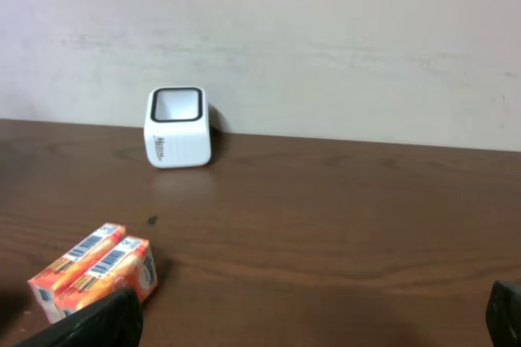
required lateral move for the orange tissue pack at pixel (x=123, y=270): left
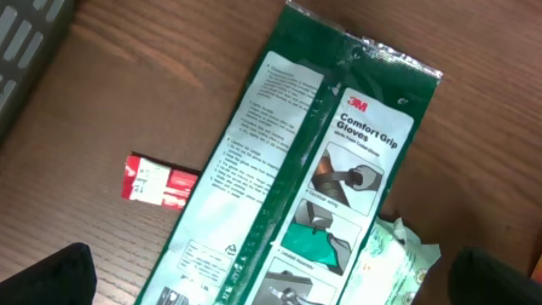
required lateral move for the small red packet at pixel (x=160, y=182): left
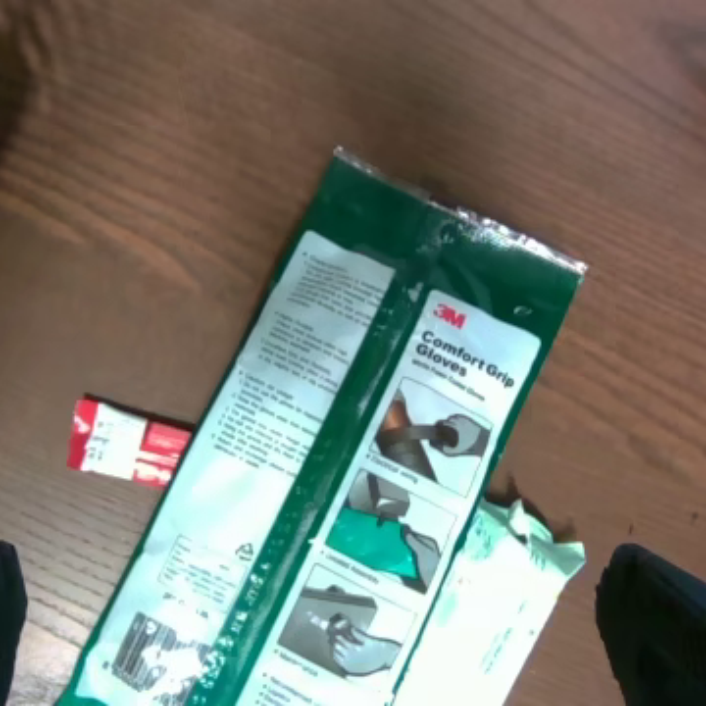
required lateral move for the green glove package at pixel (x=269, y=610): left
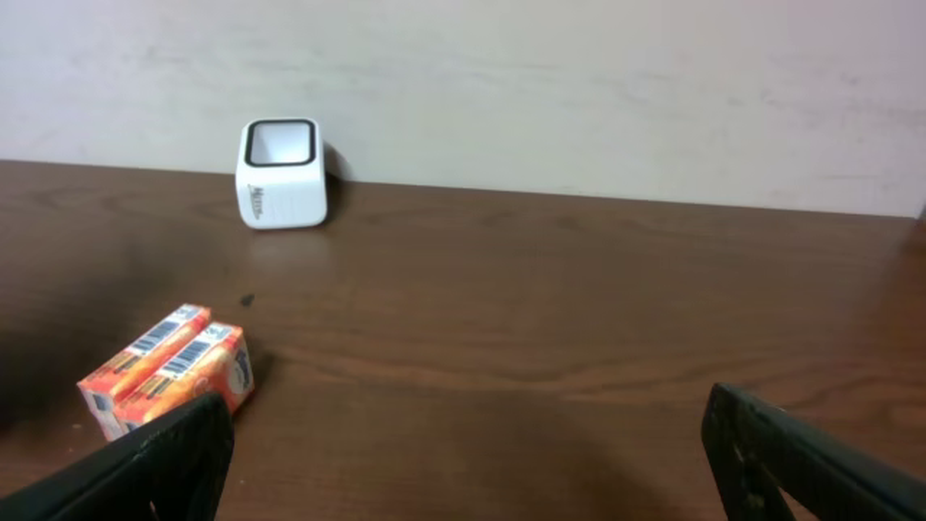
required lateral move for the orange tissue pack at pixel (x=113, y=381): left
